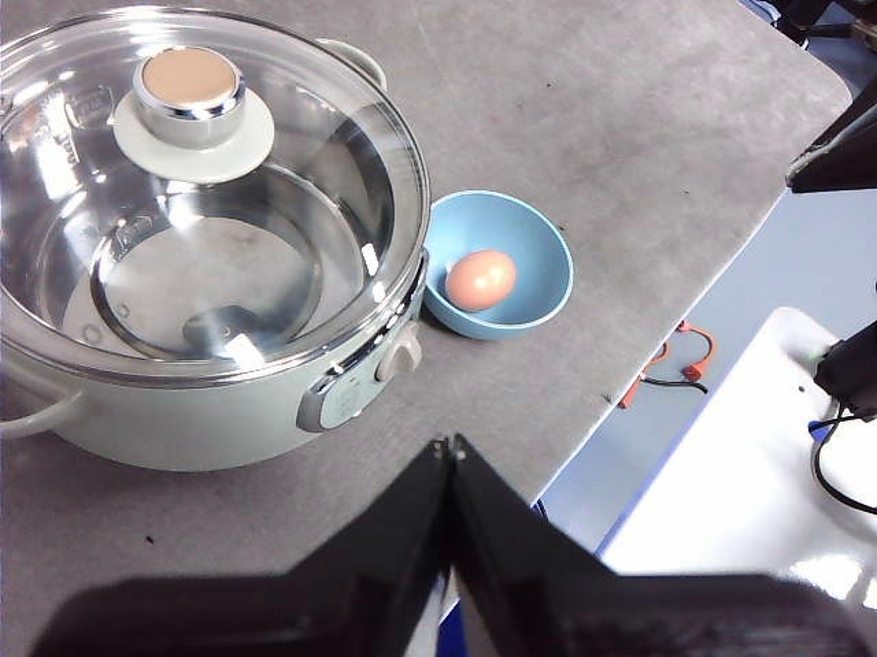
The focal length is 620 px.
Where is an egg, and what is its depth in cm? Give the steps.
Position in the image: (480, 281)
Opposite edges: (446, 281), (514, 281)
Size in pixels = 514 - 446 = 68 px
True size ≈ 5.1 cm
Depth = focal length * true size / size in pixels = 620 * 5.1 / 68 = 46.5 cm
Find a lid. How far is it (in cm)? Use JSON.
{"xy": [181, 267], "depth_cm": 39.8}
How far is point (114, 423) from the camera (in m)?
0.29
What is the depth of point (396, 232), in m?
0.34
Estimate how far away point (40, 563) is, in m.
0.34
